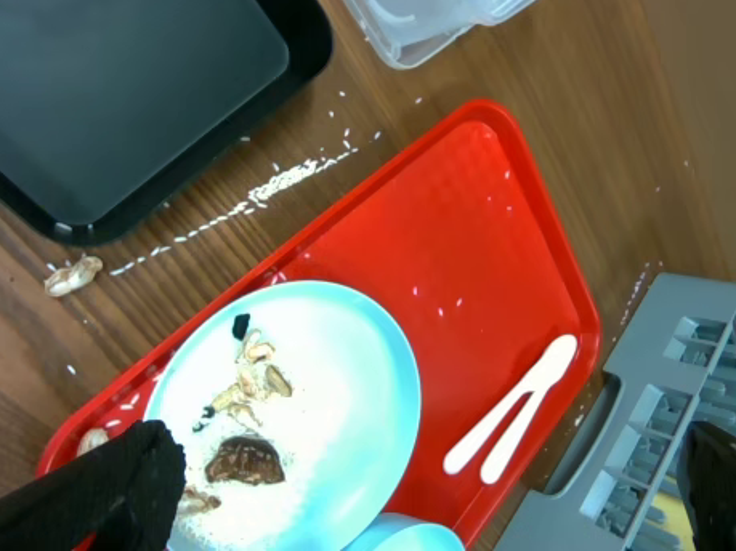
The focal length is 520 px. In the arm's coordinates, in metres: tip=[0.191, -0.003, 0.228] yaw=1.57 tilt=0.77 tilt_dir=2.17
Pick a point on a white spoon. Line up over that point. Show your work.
White spoon: pixel (545, 372)
Spot straight below the gripper: (152, 304)
Offset right in the picture: about 0.326 m
Offset up in the picture: about -0.085 m
Picture right, in the arm's axes = (cos(yaw), sin(yaw)) = (cos(1.57), sin(1.57)) = (0.001, 1.000)
Picture up, in the arm's axes = (-sin(yaw), cos(yaw)) = (-1.000, 0.001)
Move = offset right * picture right + offset up * picture up = 0.326 * (0.001, 1.000) + (-0.085) * (-1.000, 0.001) = (0.085, 0.326) m
Target = tip + move = (0.191, -0.003) + (0.085, 0.326) = (0.276, 0.323) m
Length of the move = sqrt(0.085^2 + 0.326^2) = 0.337 m
Lined up already (within 0.02 m)? 0.337 >= 0.02, so no
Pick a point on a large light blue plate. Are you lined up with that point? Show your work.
Large light blue plate: pixel (313, 316)
Spot straight below the gripper: (152, 304)
Offset right in the picture: about 0.092 m
Offset up in the picture: about -0.013 m
Picture right, in the arm's axes = (cos(yaw), sin(yaw)) = (cos(1.57), sin(1.57)) = (0.001, 1.000)
Picture up, in the arm's axes = (-sin(yaw), cos(yaw)) = (-1.000, 0.001)
Move = offset right * picture right + offset up * picture up = 0.092 * (0.001, 1.000) + (-0.013) * (-1.000, 0.001) = (0.013, 0.092) m
Target = tip + move = (0.191, -0.003) + (0.013, 0.092) = (0.204, 0.089) m
Length of the move = sqrt(0.013^2 + 0.092^2) = 0.093 m
Lined up (within 0.02 m)? 0.093 >= 0.02, so no
